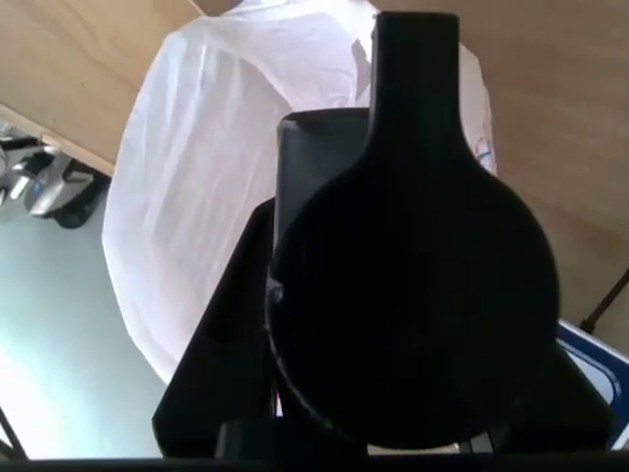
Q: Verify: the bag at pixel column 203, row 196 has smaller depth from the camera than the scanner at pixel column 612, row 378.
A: no
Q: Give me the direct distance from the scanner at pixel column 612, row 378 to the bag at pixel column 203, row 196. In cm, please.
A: 29.4
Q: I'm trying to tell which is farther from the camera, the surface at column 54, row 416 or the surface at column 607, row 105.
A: surface at column 54, row 416
